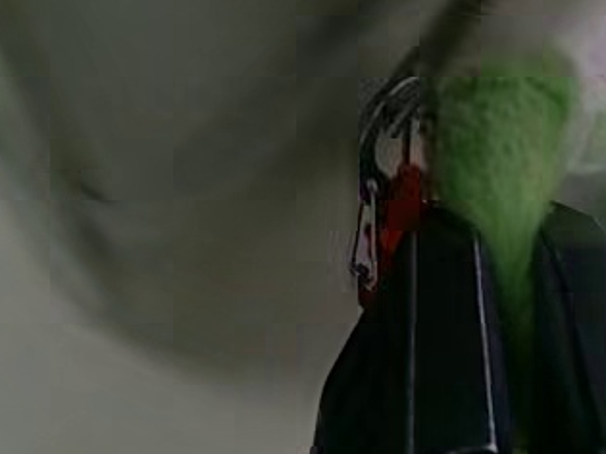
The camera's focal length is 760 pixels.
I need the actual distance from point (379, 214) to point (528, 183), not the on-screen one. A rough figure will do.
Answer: 0.02 metres
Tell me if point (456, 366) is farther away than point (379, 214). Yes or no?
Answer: No
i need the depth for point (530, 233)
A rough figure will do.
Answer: 0.08 metres
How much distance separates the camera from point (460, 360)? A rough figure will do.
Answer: 0.06 metres
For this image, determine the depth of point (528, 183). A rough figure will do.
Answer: 0.08 metres
